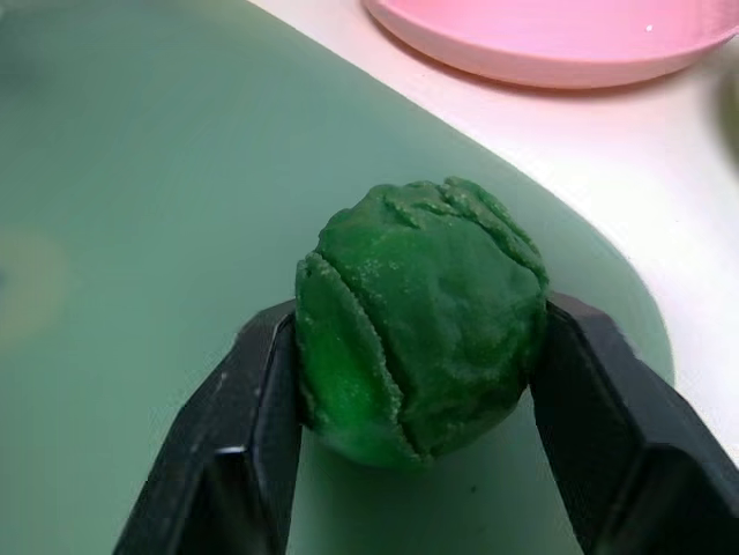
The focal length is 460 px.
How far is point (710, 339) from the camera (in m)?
0.128
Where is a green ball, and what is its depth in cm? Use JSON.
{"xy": [420, 317], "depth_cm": 7.0}
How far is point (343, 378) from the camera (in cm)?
7.2
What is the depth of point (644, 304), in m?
0.132
